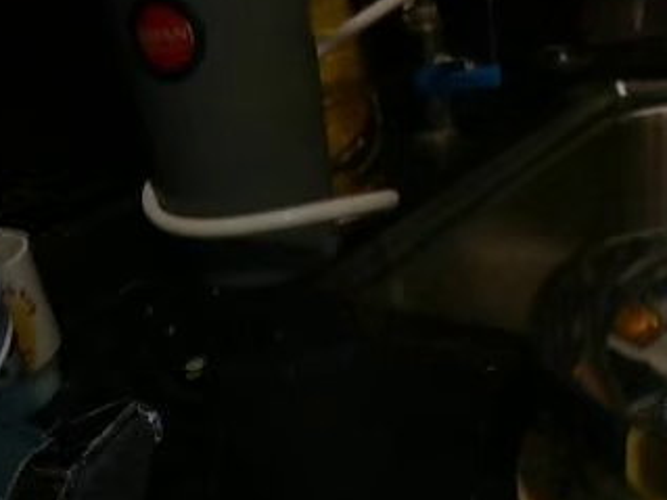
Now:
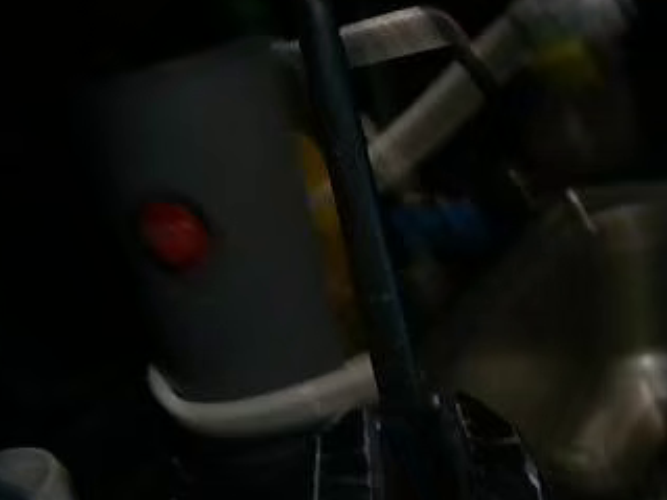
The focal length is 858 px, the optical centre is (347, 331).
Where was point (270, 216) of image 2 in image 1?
[266, 34]
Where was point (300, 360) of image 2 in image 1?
[281, 187]
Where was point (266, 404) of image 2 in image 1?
[243, 225]
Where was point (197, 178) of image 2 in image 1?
out of view
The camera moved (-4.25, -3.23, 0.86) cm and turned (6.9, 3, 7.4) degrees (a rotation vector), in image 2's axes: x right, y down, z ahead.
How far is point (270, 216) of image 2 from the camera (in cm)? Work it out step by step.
Match in image 1: (266, 34)
Lens distortion: small
With the camera's turn undone = (266, 34) rotated by (-6.9, -3, -7.4) degrees = (194, 159)
Shift in x = 194 - 270 = -76 px
Pixels from centre = 194 - 347 = -153 px
Depth = (focal length * move right - pixels from centre * move ahead) / shift = (858 * (-4.25) - (-153) * 0.86) / (-76) = (-3646.5 - (-131.58)) / (-76) = -3514.92 / (-76) = 46.2 cm
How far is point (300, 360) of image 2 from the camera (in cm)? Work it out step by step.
Match in image 1: (281, 187)
Lens distortion: small
With the camera's turn undone = (281, 187) rotated by (-6.9, -3, -7.4) degrees = (225, 303)
Shift in x = 225 - 300 = -75 px
Pixels from centre = 225 - 347 = -122 px
Depth = (focal length * move right - pixels from centre * move ahead) / shift = (858 * (-4.25) - (-122) * 0.86) / (-75) = (-3646.5 - (-104.92)) / (-75) = -3541.58 / (-75) = 47.2 cm
